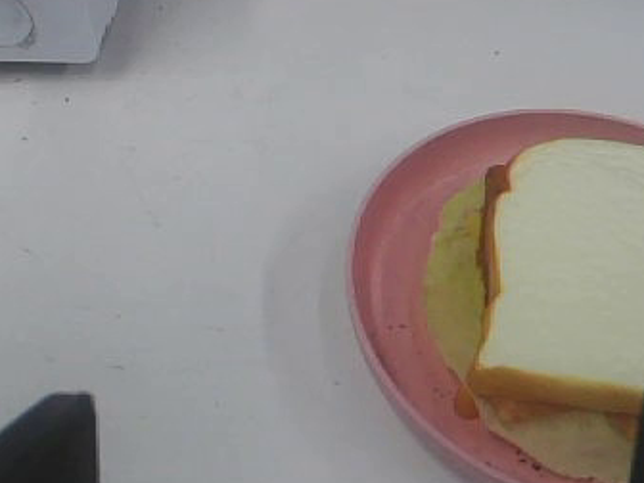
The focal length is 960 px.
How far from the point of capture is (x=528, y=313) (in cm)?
36.9

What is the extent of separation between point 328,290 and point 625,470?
15.2cm

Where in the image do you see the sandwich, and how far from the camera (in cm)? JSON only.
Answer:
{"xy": [616, 278], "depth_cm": 37.8}

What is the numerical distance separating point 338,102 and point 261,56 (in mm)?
58

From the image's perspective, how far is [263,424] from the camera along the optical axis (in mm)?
397

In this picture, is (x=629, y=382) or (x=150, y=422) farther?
(x=150, y=422)

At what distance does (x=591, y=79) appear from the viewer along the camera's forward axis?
21.20 inches

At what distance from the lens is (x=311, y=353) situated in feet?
1.374

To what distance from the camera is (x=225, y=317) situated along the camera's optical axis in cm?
43.2

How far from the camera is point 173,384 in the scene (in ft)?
1.344

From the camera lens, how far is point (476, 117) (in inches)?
18.56

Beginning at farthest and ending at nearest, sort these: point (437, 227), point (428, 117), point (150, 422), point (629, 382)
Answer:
point (428, 117)
point (437, 227)
point (150, 422)
point (629, 382)

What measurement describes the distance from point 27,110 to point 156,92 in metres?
0.068

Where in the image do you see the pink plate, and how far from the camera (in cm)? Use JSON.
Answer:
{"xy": [386, 267], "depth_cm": 43.3}

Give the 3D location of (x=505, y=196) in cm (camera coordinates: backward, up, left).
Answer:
(-40.7, 1.9, -7.9)

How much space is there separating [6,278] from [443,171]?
0.690ft

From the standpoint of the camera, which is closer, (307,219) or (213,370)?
(213,370)

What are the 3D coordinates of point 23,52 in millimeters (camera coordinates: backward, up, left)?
(-516, 101, 158)

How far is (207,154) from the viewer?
49.9 centimetres
